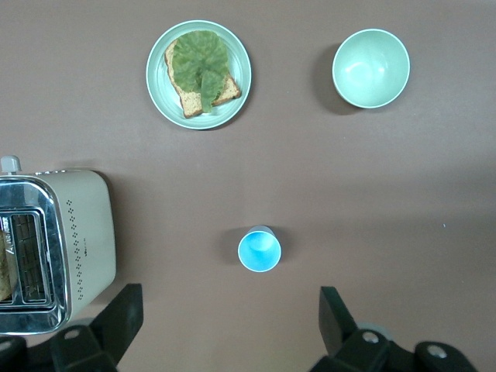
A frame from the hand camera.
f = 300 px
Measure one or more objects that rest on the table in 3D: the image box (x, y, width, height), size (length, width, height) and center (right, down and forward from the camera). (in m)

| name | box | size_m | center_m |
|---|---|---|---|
| mint green bowl | [332, 29, 78, 79] | [0.133, 0.126, 0.047] | [0.220, -0.212, 0.552] |
| mint green plate | [146, 20, 106, 109] | [0.197, 0.196, 0.021] | [-0.093, -0.210, 0.576] |
| blue cup | [238, 226, 43, 46] | [0.081, 0.074, 0.072] | [0.025, 0.117, 0.585] |

